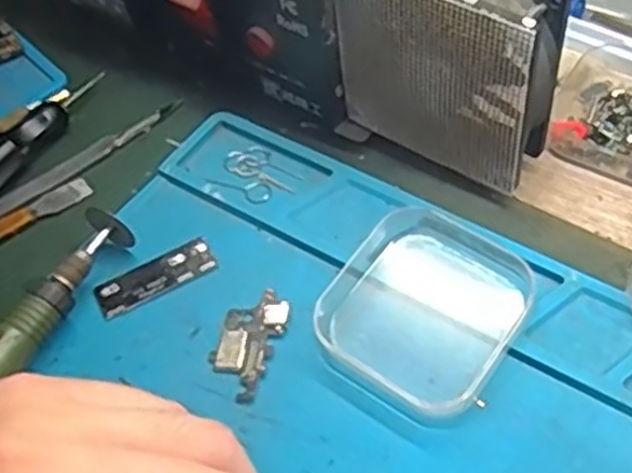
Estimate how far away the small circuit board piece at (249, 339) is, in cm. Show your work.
Edge pixels: (284, 299), (236, 400)
True size ~ 3.9 cm
Apparent size = sqrt((284 - 236)**2 + (400 - 299)**2) = 112 px
Focal length ~ 800 px
Depth = focal length * true size / apparent size = 800 * 3.9 / 112 = 27.9 cm
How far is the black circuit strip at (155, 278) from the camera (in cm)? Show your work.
Edge pixels: (98, 306), (211, 251)
True size ~ 4.7 cm
Apparent size = sqrt((211 - 98)**2 + (306 - 251)**2) = 126 px
Depth = focal length * true size / apparent size = 800 * 4.7 / 126 = 29.8 cm
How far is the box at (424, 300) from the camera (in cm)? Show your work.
Edge pixels: (472, 230), (371, 391)
True size ~ 6.7 cm
Apparent size = sqrt((472 - 371)**2 + (391 - 230)**2) = 190 px
Depth = focal length * true size / apparent size = 800 * 6.7 / 190 = 28.2 cm
